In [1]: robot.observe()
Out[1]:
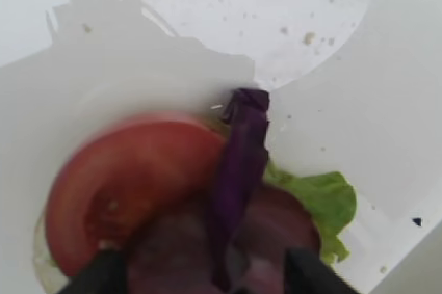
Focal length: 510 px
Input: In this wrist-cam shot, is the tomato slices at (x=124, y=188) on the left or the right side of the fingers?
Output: left
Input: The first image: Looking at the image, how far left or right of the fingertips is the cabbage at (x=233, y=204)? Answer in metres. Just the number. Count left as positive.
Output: -0.008
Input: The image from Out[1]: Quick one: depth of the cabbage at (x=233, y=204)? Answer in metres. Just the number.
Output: 0.139
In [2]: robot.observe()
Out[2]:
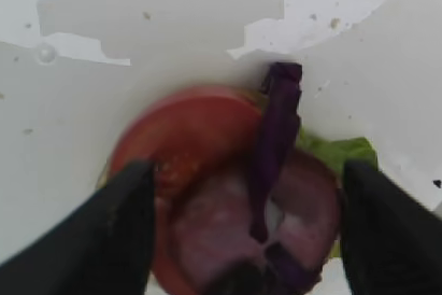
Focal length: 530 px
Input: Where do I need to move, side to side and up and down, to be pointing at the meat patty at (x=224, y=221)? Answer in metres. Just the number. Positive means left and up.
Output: (+0.008, -0.038)
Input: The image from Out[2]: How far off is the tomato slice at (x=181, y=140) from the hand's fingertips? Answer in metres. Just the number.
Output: 0.056
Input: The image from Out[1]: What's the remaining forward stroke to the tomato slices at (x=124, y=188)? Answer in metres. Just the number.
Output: 0.028
